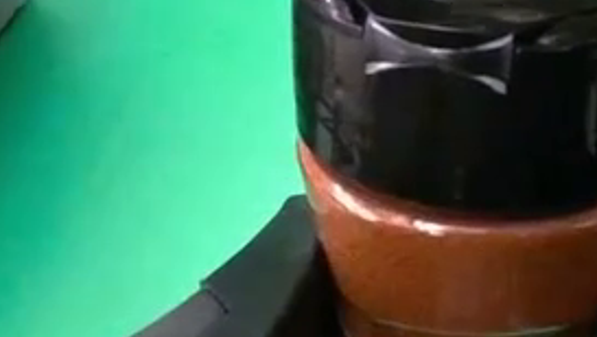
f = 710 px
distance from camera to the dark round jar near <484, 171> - 6.8 cm
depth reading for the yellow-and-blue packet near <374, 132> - no yellow-and-blue packet in view
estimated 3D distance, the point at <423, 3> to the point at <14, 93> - 34.0 cm
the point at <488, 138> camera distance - 6.6 cm
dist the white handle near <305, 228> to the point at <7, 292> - can't see any white handle
